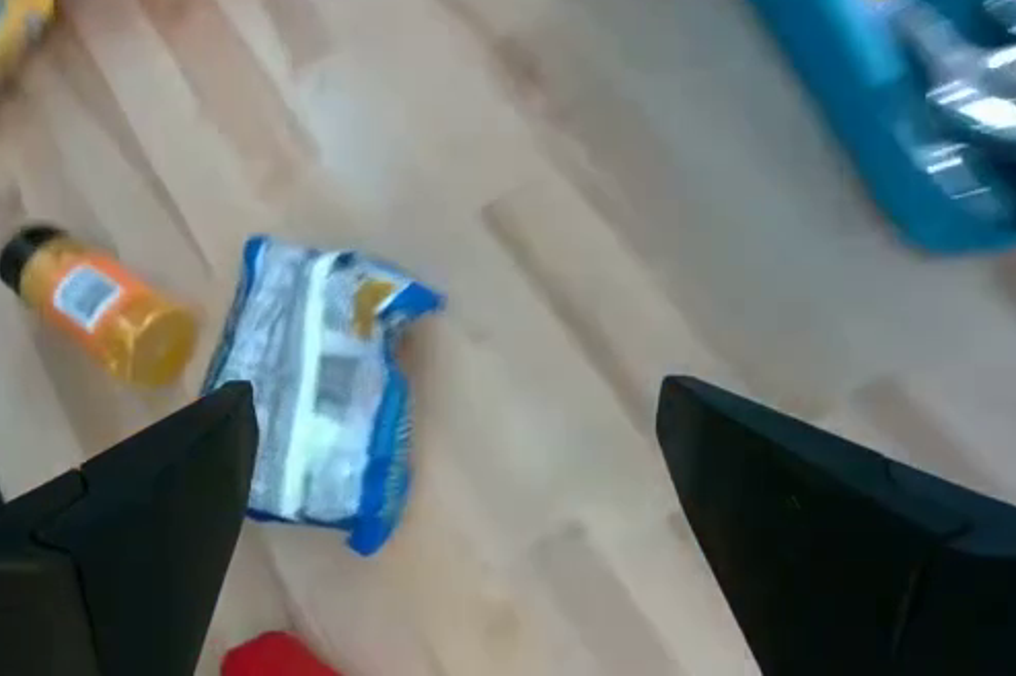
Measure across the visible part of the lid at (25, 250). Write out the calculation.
Actual size ≈ 3.7 cm
Endpoints: (2, 278), (47, 225)
Size in pixels = sqrt((47 - 2)^2 + (278 - 225)^2) = 70 px
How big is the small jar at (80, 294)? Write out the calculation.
Actual size ≈ 11.7 cm
Endpoints: (6, 243), (184, 365)
Size in pixels = sqrt((184 - 6)^2 + (365 - 243)^2) = 216 px
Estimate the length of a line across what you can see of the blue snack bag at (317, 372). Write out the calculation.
Actual size ≈ 12.1 cm
Endpoints: (289, 523), (340, 251)
Size in pixels = sqrt((340 - 289)^2 + (523 - 251)^2) = 277 px
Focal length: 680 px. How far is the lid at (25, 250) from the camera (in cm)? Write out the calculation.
Distance from the camera = focal length * actual size / size in pixels = 680 * 3.7 / 70 = 35.9 cm
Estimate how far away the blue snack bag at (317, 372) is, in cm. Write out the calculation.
Distance from the camera = focal length * actual size / size in pixels = 680 * 12.1 / 277 = 29.7 cm
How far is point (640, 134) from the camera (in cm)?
29.6
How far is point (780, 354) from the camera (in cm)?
26.3
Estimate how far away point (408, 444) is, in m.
0.309
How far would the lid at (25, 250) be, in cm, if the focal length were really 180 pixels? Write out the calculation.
Distance from the camera = focal length * actual size / size in pixels = 180 * 3.7 / 70 = 9.5 cm
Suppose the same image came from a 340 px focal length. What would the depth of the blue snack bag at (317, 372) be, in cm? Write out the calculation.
Distance from the camera = focal length * actual size / size in pixels = 340 * 12.1 / 277 = 14.9 cm
